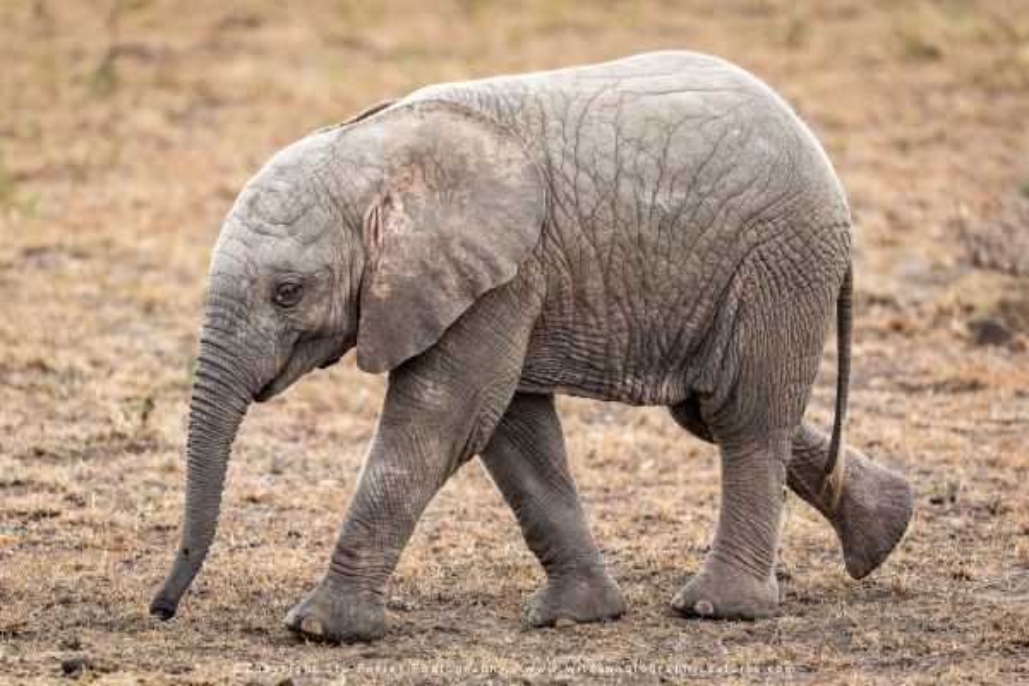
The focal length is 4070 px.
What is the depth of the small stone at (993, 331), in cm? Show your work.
Edges: (969, 331), (1012, 331)
Physical size: about 26.9 cm
Size in pixels = 1012 - 969 = 43 px
Depth = focal length * physical size / size in pixels = 4070 * 26.9 / 43 = 2546.1 cm
